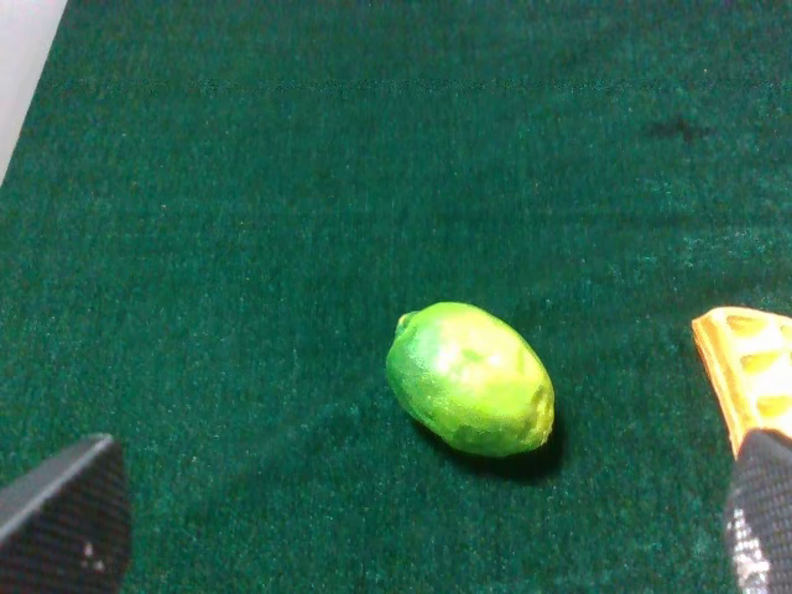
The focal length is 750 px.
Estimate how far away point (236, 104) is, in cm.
50.1
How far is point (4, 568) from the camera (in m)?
0.090
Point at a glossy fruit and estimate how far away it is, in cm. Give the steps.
Location: (463, 371)
Edges: (399, 324), (547, 437)
Size in the image = sqrt((547 - 399)^2 + (437 - 324)^2) = 186 px
True size ≈ 8.8 cm
Distance = focal length * true size / size in the image = 750 * 8.8 / 186 = 35.5 cm
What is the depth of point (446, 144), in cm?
48.2
